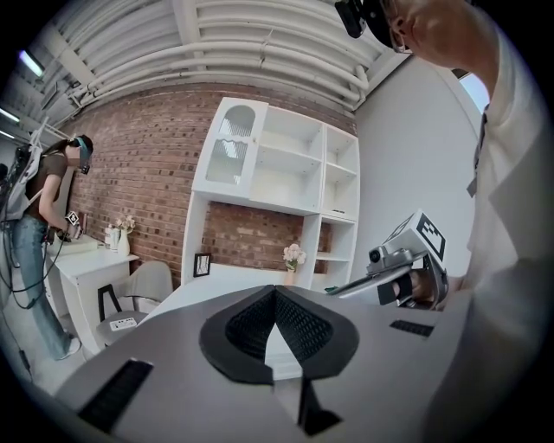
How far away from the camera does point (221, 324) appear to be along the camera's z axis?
4.8cm

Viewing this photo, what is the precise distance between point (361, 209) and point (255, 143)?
3.536 ft

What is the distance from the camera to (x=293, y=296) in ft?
0.272

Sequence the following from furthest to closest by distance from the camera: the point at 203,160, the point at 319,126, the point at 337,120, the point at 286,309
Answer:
1. the point at 337,120
2. the point at 319,126
3. the point at 203,160
4. the point at 286,309

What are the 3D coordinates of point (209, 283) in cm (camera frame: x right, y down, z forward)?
(-38.8, 36.5, 69.0)

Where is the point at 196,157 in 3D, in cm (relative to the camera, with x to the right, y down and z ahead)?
(-61.9, -51.3, 88.3)

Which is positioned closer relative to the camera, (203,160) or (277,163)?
(203,160)

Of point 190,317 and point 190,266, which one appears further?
point 190,266

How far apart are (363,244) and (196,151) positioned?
5.322ft

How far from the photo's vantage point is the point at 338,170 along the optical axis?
799mm

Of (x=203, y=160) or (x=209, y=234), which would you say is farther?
(x=209, y=234)

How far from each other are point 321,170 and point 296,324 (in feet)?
2.672

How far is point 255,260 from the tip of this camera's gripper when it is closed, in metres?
0.889

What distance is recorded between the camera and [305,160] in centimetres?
75.8

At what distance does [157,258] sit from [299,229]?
3.834ft

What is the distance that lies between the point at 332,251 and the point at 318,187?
512 mm

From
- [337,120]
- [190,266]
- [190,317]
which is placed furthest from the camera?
[337,120]

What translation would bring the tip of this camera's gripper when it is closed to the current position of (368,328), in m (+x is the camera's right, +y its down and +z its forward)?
(0.032, -0.008, -0.071)

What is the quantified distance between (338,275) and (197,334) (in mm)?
987

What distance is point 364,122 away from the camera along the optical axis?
104.6 centimetres

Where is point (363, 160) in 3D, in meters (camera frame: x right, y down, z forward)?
(0.898, -0.632, 1.109)

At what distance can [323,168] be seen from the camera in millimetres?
741

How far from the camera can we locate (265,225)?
97.1 cm

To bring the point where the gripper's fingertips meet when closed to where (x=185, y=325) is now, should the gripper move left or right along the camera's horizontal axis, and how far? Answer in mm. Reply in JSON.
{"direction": "left", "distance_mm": 48}

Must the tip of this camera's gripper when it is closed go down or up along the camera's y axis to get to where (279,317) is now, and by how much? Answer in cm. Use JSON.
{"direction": "down", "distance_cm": 2.3}

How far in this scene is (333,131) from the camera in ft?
2.571

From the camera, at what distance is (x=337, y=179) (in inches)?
36.45
